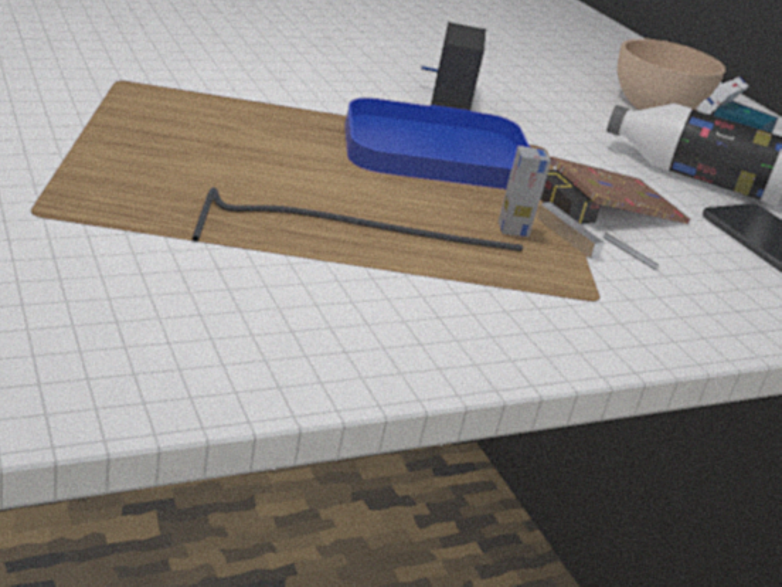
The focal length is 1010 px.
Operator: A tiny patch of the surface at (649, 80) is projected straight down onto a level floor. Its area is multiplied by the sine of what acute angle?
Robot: 8°
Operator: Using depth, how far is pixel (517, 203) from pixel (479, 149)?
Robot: 17 cm
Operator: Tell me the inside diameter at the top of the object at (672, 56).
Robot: 11 cm
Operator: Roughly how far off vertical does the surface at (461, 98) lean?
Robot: 0°
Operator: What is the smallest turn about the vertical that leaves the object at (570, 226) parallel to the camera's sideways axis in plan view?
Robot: 58°
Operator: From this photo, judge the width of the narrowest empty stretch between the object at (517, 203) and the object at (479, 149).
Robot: 7 cm
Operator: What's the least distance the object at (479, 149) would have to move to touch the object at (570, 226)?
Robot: 5 cm
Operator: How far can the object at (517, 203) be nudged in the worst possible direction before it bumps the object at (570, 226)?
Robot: 2 cm
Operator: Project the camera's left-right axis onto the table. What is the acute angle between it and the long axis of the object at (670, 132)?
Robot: 25°
